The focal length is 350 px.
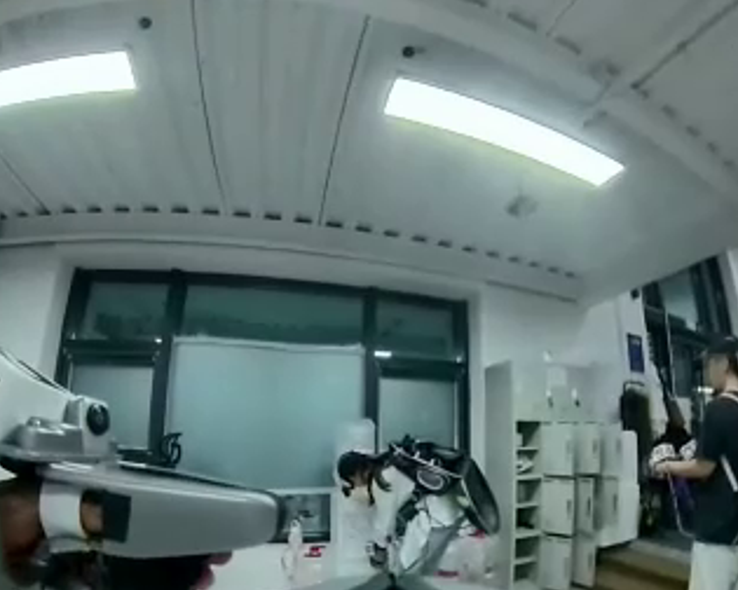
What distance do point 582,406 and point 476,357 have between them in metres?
0.999

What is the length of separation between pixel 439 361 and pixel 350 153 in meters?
1.880

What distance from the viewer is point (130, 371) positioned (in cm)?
251.1

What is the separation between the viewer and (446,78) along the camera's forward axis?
168.7cm

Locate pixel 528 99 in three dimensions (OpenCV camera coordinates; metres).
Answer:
(0.780, -1.049, 1.717)

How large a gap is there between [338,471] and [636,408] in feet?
9.491

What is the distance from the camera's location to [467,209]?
2.661 meters

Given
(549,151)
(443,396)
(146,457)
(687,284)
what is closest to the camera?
(549,151)

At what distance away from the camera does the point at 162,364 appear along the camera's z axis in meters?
2.586

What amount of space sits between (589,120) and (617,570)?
3115 mm

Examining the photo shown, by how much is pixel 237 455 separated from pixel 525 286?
9.662ft

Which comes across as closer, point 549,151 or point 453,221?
point 549,151

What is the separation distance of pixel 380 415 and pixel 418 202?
171.3 cm

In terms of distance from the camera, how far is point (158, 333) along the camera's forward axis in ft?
8.837

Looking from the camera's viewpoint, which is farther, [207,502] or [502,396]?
[502,396]

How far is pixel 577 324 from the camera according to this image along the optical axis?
328.6 centimetres

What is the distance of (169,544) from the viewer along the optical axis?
10.5 cm

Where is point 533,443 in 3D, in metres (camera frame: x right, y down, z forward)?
(1.257, 1.084, 2.334)

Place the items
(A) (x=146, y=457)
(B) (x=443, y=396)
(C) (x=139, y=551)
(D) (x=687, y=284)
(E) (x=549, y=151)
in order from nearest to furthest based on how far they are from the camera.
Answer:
(C) (x=139, y=551) → (E) (x=549, y=151) → (A) (x=146, y=457) → (B) (x=443, y=396) → (D) (x=687, y=284)

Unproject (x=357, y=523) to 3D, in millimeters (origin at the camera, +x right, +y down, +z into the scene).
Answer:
(-96, 1395, 1872)

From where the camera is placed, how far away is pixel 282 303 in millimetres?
3055

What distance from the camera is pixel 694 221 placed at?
89.48 inches

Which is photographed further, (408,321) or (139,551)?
(408,321)
